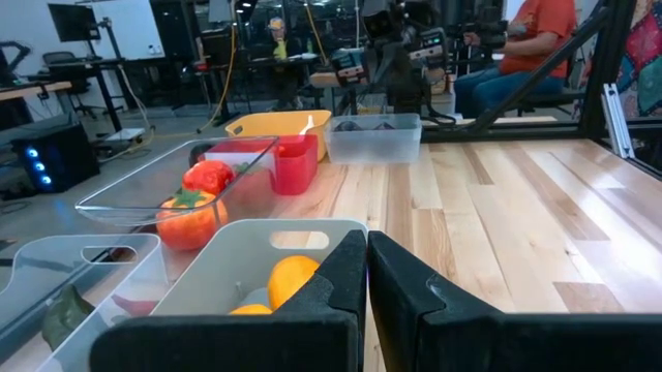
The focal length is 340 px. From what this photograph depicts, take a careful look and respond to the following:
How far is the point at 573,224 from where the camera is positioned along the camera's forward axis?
40.9 centimetres

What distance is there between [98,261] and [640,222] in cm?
63.0

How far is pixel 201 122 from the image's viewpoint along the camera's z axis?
4.36 meters

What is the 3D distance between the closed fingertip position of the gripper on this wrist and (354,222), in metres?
0.19

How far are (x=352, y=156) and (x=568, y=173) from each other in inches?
14.37

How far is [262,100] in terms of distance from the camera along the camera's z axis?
397.5cm

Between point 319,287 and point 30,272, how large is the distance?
1.266ft

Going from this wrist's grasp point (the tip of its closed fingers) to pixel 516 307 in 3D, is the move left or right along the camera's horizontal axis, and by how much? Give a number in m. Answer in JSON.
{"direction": "right", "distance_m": 0.155}

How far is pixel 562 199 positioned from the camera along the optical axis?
465 millimetres

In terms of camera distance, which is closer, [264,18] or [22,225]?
[22,225]

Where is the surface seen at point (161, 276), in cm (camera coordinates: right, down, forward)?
(-15.9, 8.0, 30.6)

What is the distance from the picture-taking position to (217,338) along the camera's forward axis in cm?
3.6

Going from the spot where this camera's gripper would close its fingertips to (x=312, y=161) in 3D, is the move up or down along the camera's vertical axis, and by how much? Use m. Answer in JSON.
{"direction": "up", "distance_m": 0.069}

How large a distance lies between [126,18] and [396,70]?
4.35m

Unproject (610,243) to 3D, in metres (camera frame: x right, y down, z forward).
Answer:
(0.308, 0.060, 0.370)

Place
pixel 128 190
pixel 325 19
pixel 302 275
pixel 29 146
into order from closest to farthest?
pixel 302 275
pixel 128 190
pixel 29 146
pixel 325 19

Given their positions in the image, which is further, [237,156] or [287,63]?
[287,63]

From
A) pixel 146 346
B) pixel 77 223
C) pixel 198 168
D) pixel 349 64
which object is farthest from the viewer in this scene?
pixel 77 223

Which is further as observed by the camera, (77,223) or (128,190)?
(77,223)

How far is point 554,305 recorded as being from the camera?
0.30 m

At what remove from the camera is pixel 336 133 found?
0.64 meters

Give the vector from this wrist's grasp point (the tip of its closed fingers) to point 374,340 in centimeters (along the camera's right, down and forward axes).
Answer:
(2.4, 10.9, 17.3)

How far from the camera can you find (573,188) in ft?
1.61

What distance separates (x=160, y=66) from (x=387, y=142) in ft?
14.15

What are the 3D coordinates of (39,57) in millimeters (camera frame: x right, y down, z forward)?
(-3221, -1448, 3632)

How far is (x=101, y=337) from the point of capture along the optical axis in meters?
0.04

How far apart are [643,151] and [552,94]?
1652 mm
